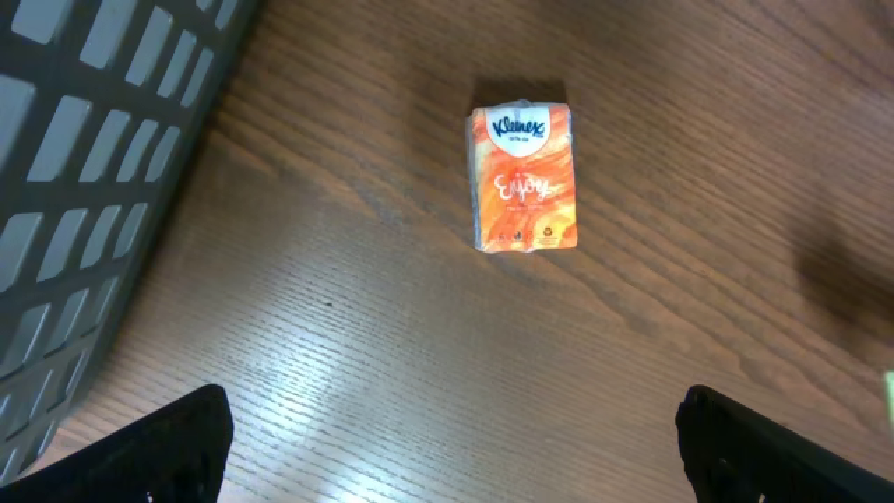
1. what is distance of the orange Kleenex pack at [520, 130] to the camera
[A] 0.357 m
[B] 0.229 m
B
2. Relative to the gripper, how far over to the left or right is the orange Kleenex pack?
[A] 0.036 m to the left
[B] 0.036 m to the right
B
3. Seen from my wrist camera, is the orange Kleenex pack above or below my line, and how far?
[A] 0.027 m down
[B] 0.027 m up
B
